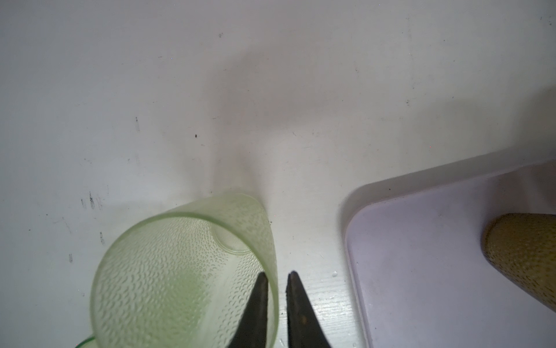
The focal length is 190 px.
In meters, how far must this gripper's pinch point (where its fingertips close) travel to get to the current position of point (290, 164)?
0.11

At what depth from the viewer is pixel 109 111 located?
19.1 centimetres

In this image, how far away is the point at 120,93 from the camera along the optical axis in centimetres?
19.0

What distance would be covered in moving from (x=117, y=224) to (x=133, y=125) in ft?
0.31

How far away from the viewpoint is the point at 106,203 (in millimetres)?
194

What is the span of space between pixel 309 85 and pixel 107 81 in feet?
0.64

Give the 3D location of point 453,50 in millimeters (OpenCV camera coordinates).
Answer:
(163, -102, 181)

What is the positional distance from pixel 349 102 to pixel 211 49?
0.460ft

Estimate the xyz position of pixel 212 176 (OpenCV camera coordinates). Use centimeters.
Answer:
(-6.3, 0.7, 19.1)

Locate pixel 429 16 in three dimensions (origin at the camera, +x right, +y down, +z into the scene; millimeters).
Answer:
(141, -131, 180)

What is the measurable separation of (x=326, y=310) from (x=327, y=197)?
10.4 centimetres

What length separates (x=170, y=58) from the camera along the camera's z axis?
18.8 cm

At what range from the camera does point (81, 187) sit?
0.637 ft

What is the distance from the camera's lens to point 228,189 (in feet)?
0.62

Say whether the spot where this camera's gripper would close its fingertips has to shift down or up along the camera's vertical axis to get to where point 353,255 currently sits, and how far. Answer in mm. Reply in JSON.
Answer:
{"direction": "down", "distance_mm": 25}

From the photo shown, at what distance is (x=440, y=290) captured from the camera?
18.5cm

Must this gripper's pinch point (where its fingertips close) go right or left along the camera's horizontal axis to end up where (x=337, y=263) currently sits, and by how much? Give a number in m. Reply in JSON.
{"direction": "right", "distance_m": 0.059}

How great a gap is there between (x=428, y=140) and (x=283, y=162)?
137mm

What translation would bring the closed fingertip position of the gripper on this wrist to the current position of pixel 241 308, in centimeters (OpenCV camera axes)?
(-2.2, 3.1, 2.8)

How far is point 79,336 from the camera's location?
0.20 meters

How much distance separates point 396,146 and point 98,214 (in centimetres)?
29.7

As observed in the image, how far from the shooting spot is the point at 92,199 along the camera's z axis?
194mm
